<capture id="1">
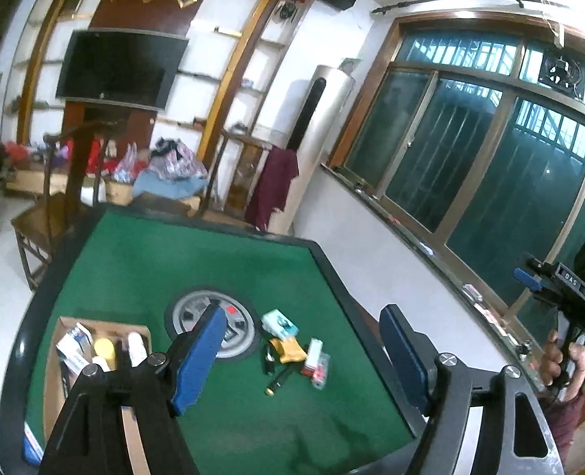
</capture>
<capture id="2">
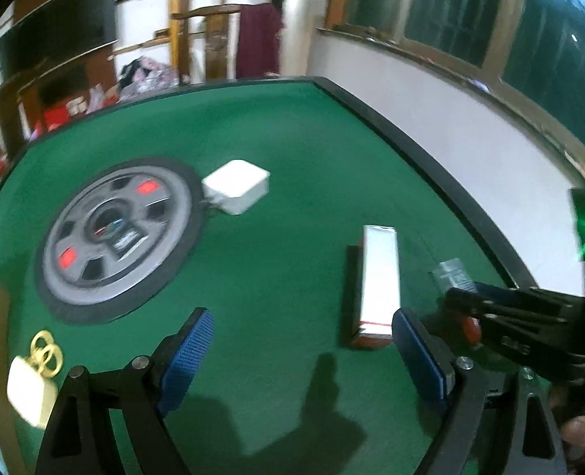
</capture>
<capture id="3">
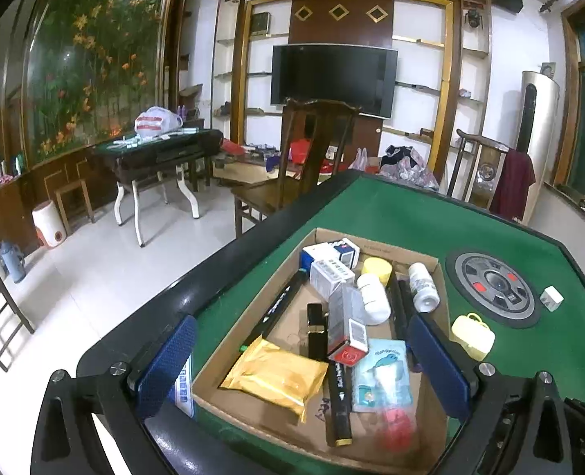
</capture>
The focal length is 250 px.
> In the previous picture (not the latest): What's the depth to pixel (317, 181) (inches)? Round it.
11
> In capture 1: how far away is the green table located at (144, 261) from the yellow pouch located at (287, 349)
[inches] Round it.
17
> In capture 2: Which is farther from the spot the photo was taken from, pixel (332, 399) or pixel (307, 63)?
pixel (307, 63)
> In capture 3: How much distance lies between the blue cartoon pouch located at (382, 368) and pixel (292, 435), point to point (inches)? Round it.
4
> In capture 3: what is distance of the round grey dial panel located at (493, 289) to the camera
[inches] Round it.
12
